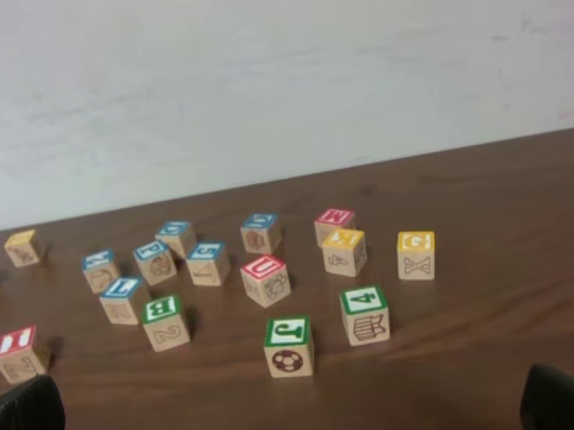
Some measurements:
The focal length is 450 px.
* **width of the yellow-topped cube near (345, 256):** 1.5 inches
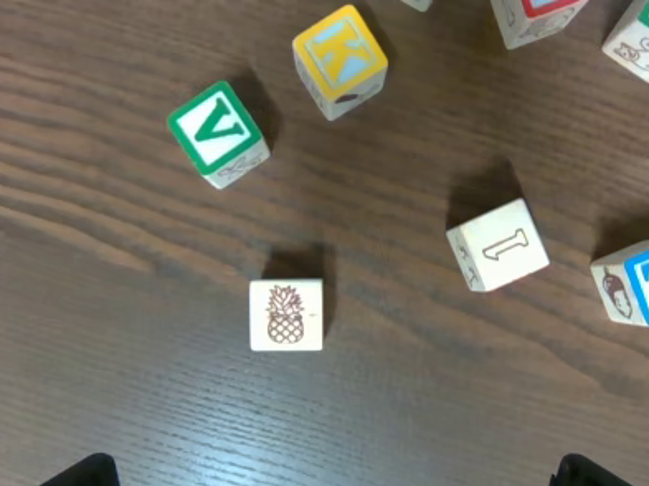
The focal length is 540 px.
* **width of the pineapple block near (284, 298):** 1.2 inches
